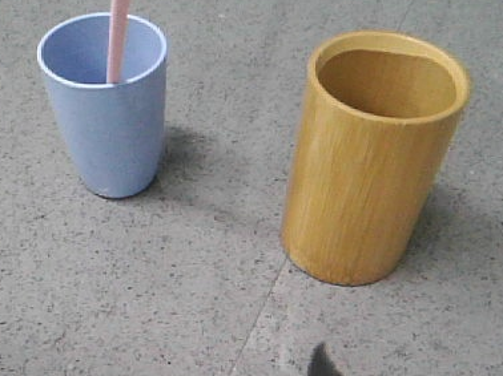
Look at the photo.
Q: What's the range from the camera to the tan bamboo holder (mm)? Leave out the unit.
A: 385
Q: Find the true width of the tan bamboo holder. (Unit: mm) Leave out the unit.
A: 76
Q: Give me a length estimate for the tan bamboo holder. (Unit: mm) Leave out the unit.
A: 147
